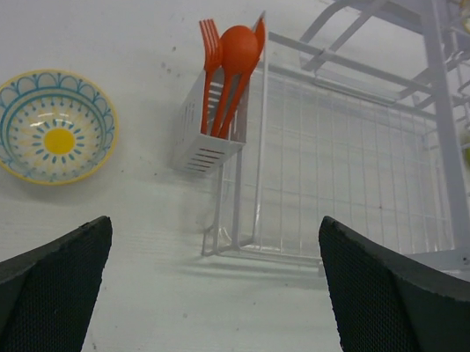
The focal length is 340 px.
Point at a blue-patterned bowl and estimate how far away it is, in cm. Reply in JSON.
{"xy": [49, 123], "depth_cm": 37.2}
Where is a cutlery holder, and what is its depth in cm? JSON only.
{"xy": [200, 153], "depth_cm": 36.1}
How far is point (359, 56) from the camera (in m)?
0.608
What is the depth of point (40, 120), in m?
0.367
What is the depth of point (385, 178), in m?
0.547
